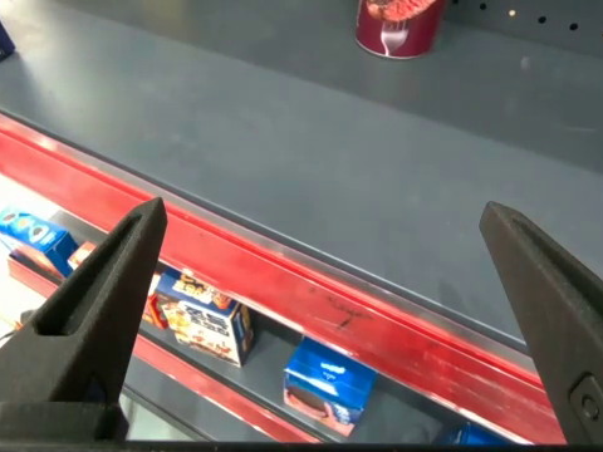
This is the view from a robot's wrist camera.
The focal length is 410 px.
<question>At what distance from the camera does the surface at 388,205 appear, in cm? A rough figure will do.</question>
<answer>27 centimetres</answer>
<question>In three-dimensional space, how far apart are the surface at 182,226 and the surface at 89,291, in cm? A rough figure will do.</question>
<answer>19 centimetres</answer>
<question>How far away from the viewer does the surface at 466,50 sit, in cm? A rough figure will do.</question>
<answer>39 centimetres</answer>
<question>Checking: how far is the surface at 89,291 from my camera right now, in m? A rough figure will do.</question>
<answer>0.09 metres</answer>
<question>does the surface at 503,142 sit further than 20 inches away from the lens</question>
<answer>no</answer>
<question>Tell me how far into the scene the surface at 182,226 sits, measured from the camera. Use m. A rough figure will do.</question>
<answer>0.28 metres</answer>
